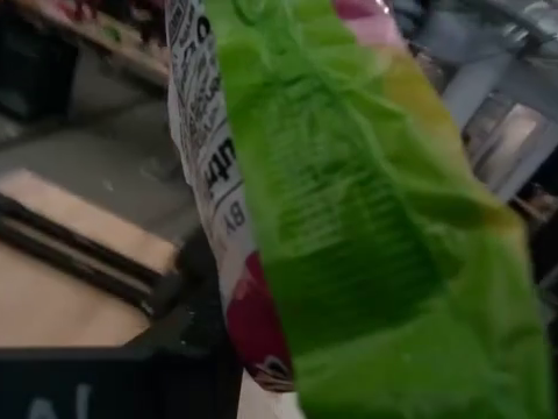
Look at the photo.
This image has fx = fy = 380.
[INFO] depth to the spot at <66, 180>: 224 cm.
[INFO] the spot at <9, 312> z distance from camera: 47 cm.
[INFO] the spot at <222, 205>/the spot at <15, 137> farther from lens: The spot at <15, 137>.
[INFO] the spot at <556, 101> distance to camera: 443 cm.
[INFO] lens-to-spot at <64, 338> distance: 47 cm.
